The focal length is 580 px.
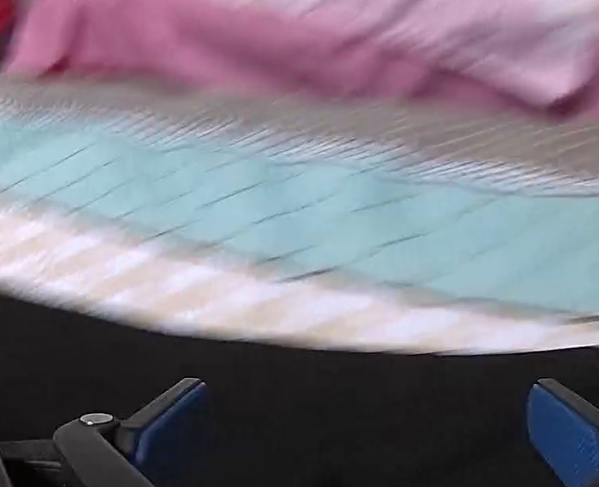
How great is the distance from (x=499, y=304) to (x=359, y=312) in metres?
0.06

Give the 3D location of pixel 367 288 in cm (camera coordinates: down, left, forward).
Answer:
(1.8, -2.8, 24.2)

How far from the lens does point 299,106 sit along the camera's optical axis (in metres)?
0.35

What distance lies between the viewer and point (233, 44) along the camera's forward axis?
2.531 ft

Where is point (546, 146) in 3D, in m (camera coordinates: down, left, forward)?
(-0.051, -0.128, 0.286)

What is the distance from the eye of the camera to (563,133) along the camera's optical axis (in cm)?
29.4

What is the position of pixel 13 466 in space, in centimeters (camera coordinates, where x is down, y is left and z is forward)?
(3.4, 4.5, 8.0)

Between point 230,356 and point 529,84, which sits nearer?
point 230,356

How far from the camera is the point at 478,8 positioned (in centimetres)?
63.3

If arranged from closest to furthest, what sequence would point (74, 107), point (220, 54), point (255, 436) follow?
point (255, 436) < point (74, 107) < point (220, 54)

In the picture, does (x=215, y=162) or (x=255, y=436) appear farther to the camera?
(x=215, y=162)

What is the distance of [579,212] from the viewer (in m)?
0.25

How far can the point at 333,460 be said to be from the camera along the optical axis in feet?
0.62

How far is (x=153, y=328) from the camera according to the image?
0.25m

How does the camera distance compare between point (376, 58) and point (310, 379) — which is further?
point (376, 58)

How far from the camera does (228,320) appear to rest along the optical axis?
0.24m

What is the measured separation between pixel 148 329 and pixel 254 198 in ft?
0.28

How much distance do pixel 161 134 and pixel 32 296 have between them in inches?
4.95

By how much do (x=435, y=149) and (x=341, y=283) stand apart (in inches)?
3.82

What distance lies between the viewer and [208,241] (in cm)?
27.8

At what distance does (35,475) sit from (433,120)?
28.5 centimetres

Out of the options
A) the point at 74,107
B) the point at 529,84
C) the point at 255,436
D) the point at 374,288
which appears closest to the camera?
the point at 255,436

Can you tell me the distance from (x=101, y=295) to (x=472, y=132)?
0.680ft
